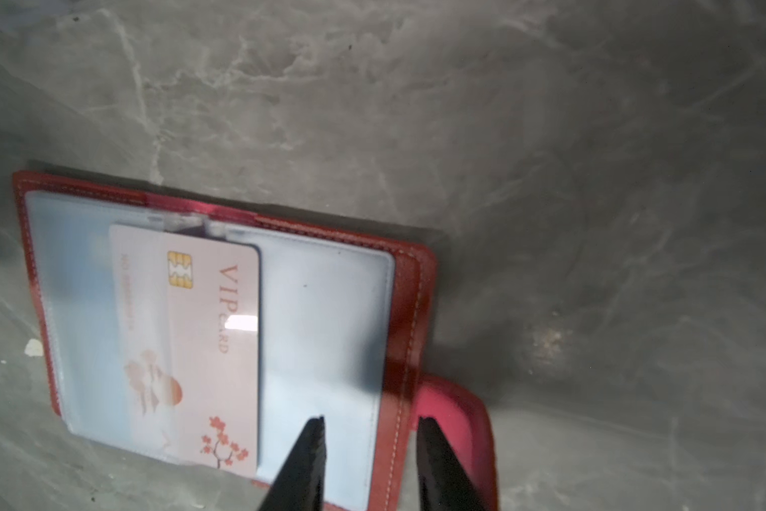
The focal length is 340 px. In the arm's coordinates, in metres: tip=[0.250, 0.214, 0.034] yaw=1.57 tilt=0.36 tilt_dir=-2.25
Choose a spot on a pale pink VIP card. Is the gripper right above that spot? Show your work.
Pale pink VIP card: at (198, 341)
Where the gripper would land: (379, 388)
Offset right in the picture ≈ -0.066 m
Offset up in the picture ≈ 0.008 m
Picture right, in the arm's axes = (cos(yaw), sin(yaw)) = (cos(1.57), sin(1.57)) = (0.001, 1.000)
Picture up, in the arm's axes = (-sin(yaw), cos(yaw)) = (-1.000, 0.001)
Move = offset right × picture right + offset up × picture up = -0.066 × (0.001, 1.000) + 0.008 × (-1.000, 0.001) = (-0.008, -0.066) m
Target = tip + move = (0.250, 0.214) + (-0.008, -0.066) = (0.242, 0.148) m
Distance to move = √((-0.008)² + (-0.066)²) = 0.066 m
Lined up (within 0.02 m)? 0.066 ≥ 0.02, so no
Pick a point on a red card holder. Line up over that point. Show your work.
Red card holder: at (407, 316)
Where the gripper would land: (379, 388)
Offset right in the picture ≈ 0.009 m
Offset up in the picture ≈ 0.024 m
Picture right, in the arm's axes = (cos(yaw), sin(yaw)) = (cos(1.57), sin(1.57)) = (0.001, 1.000)
Picture up, in the arm's axes = (-sin(yaw), cos(yaw)) = (-1.000, 0.001)
Move = offset right × picture right + offset up × picture up = 0.009 × (0.001, 1.000) + 0.024 × (-1.000, 0.001) = (-0.024, 0.009) m
Target = tip + move = (0.250, 0.214) + (-0.024, 0.009) = (0.226, 0.223) m
Distance to move = √((-0.024)² + 0.009²) = 0.026 m
Already lined up (within 0.02 m)? 0.026 ≥ 0.02, so no
